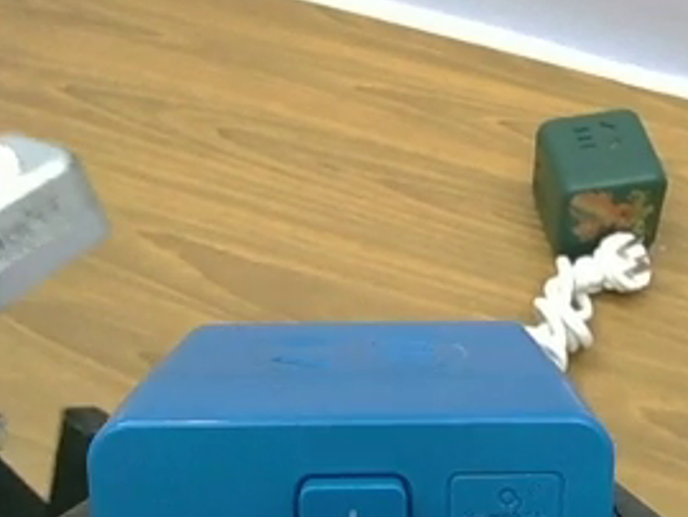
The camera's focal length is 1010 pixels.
Input: Estimate the distance that separates the spot at pixel column 375, row 72 and the spot at pixel column 643, row 210. [centimeters] Round it.
Output: Around 22 cm.
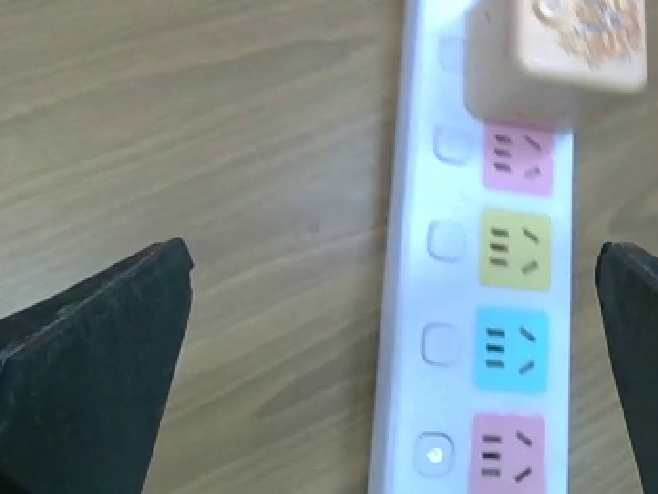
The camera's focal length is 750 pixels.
Input: Estimate the distance that separates the spot at pixel column 334, row 10 and the spot at pixel column 472, row 449. [centimeters] Round it.
Output: Around 20 cm.
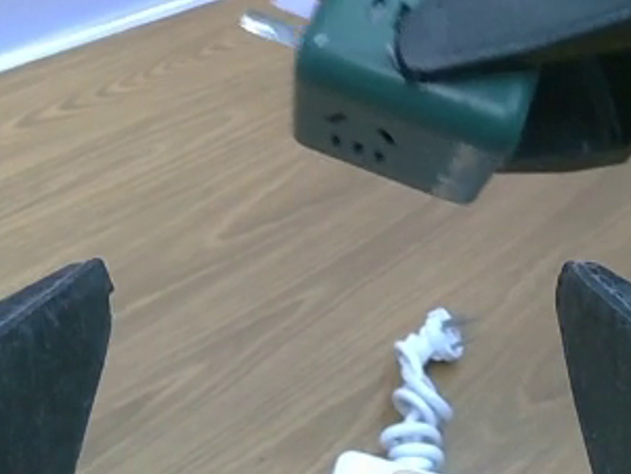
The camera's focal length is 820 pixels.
Input: Estimate the distance that separates the spot at pixel column 531, row 414 and the spot at pixel column 145, row 84. [centimeters] Round it.
Output: Around 38 cm.
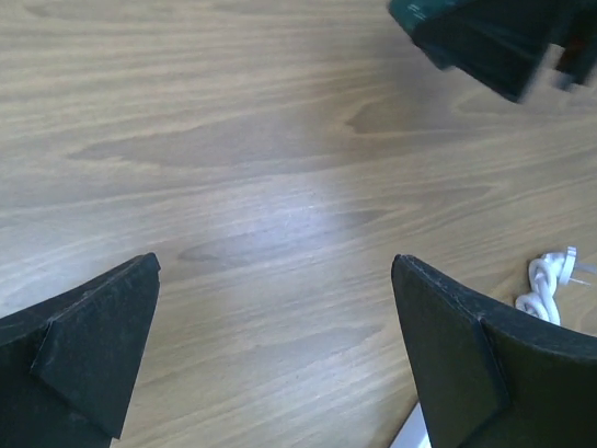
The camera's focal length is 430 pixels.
Input: Estimate the distance that separates the spot at pixel column 95, row 209 and the spot at pixel column 488, row 9. [centimeters] Round it.
Output: Around 24 cm.
